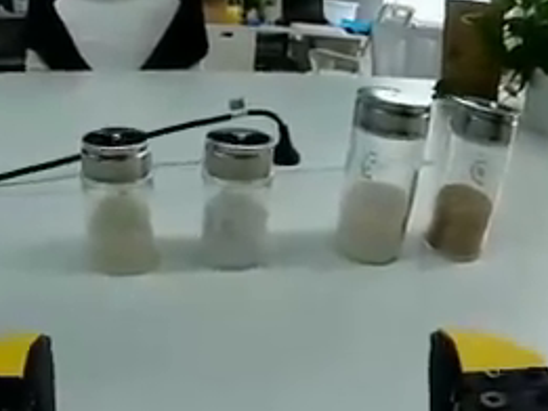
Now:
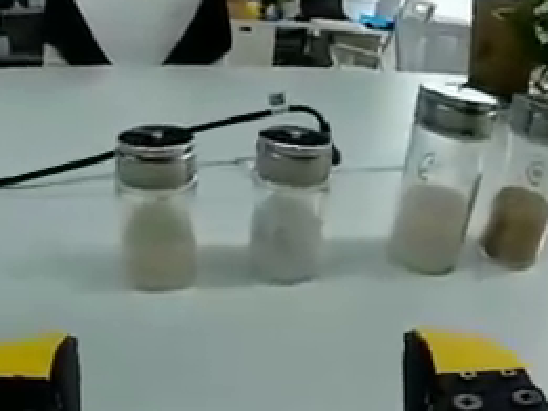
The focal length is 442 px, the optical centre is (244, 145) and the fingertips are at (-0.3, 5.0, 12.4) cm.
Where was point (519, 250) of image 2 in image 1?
[463, 244]
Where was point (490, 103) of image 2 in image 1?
[424, 106]
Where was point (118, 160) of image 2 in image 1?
[83, 159]
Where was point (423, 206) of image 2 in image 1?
[367, 202]
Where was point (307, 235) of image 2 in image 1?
[252, 227]
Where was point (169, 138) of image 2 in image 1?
[126, 138]
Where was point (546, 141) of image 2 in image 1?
[486, 141]
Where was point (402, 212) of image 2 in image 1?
[346, 208]
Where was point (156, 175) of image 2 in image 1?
[115, 171]
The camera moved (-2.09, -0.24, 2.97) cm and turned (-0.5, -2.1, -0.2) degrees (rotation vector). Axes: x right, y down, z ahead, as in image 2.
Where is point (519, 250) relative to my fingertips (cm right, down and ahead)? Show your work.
In image 1: (463, 244)
Lens distortion: too large to triangulate
Depth by eye ≈ 27.4 cm
Right of the camera ≈ 20.3 cm
Down from the camera ≈ 7.8 cm
From the fingertips = (right, down, depth) − fingertips = (20.3, 7.8, 27.4) − (-0.3, 5.0, 12.4) = (20.6, 2.8, 15.0) cm
Between the fingers? no
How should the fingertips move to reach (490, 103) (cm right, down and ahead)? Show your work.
In image 1: (424, 106)
Lens distortion: too large to triangulate
Depth by eye ≈ 24.8 cm
Right of the camera ≈ 15.5 cm
Down from the camera ≈ -2.6 cm
From the fingertips = (right, down, depth) − fingertips = (15.5, -2.6, 24.8) − (-0.3, 5.0, 12.4) = (15.8, -7.6, 12.4) cm
Between the fingers? no
